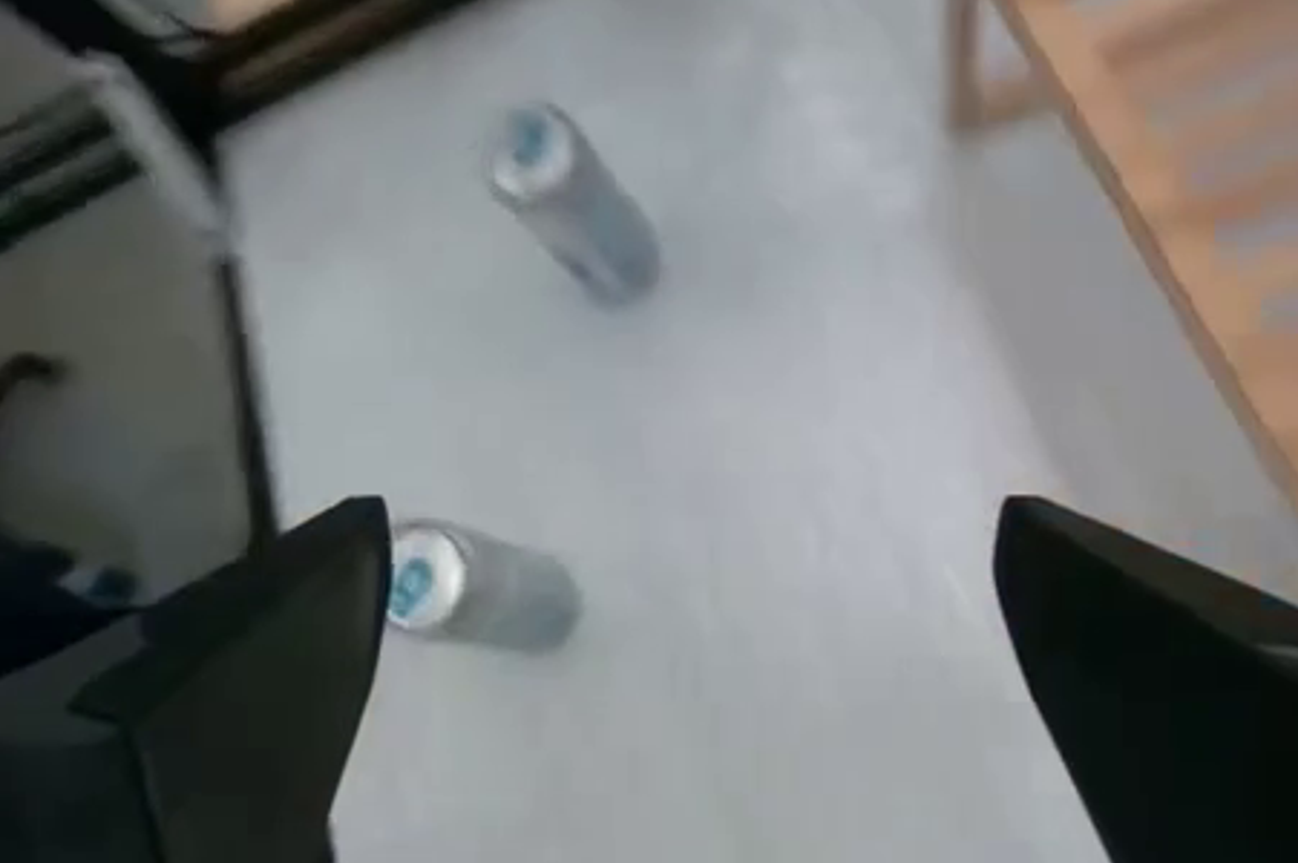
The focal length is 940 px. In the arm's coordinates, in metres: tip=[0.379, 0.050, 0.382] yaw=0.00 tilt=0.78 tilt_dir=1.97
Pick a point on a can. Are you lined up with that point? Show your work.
Can: at (484, 594)
Going straight down, the gripper lands at: (922, 688)
Offset right in the picture ≈ -0.165 m
Offset up in the picture ≈ 0.034 m
Picture right, in the arm's axes = (cos(yaw), sin(yaw)) = (cos(0.00), sin(0.00)) = (1.000, 0.000)
Picture up, in the arm's axes = (-sin(yaw), cos(yaw)) = (0.000, 1.000)
Move = offset right × picture right + offset up × picture up = -0.165 × (1.000, 0.000) + 0.034 × (0.000, 1.000) = (-0.165, 0.034) m
New position = tip + move = (0.379, 0.050) + (-0.165, 0.034) = (0.214, 0.084) m
Distance to move = √((-0.165)² + 0.034²) = 0.168 m
Lined up (within 0.02 m)? 0.168 ≥ 0.02, so no
